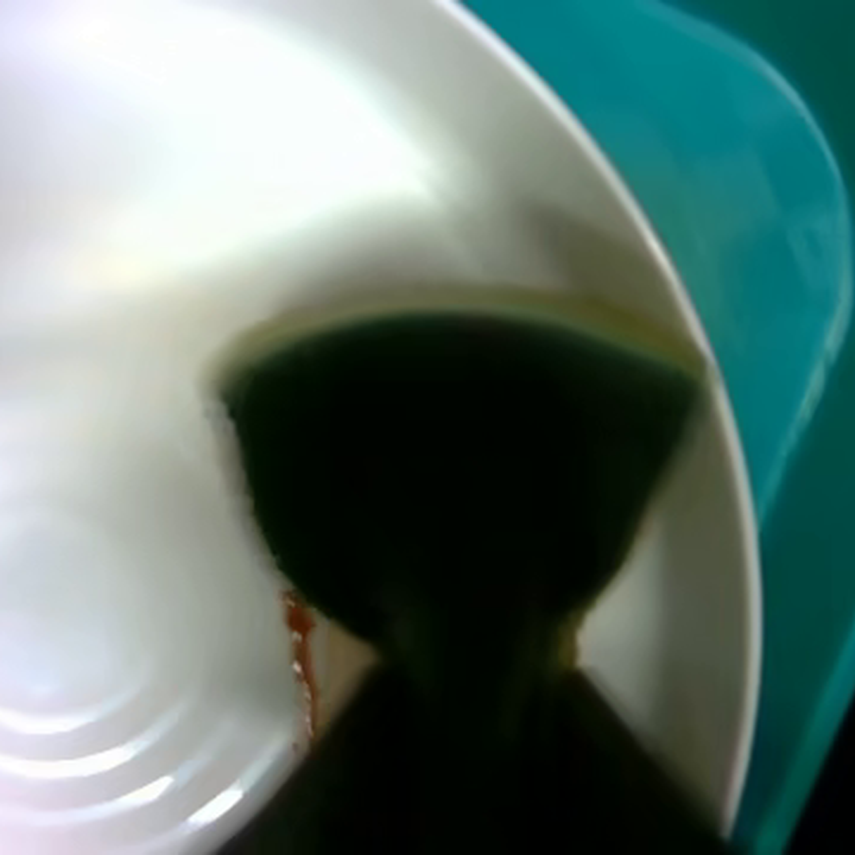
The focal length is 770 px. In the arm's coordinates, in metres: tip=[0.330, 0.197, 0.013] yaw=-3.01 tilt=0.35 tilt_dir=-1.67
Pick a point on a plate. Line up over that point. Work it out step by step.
Plate: pixel (46, 186)
Where the gripper would land: (464, 649)
Gap right in the picture ≈ -0.058 m
Gap up in the picture ≈ 0.066 m
Picture right, in the arm's axes = (cos(yaw), sin(yaw)) = (cos(-3.01), sin(-3.01)) = (-0.991, -0.131)
Picture up, in the arm's axes = (-sin(yaw), cos(yaw)) = (0.131, -0.991)
Move = gap right * picture right + gap up * picture up = -0.058 * (-0.991, -0.131) + 0.066 * (0.131, -0.991) = (0.066, -0.058) m
Goal = tip + move = (0.330, 0.197) + (0.066, -0.058) = (0.396, 0.139) m
Distance to move = sqrt(0.066^2 + (-0.058)^2) = 0.088 m
Lined up before the move (within 0.02 m)? 0.088 >= 0.02, so no
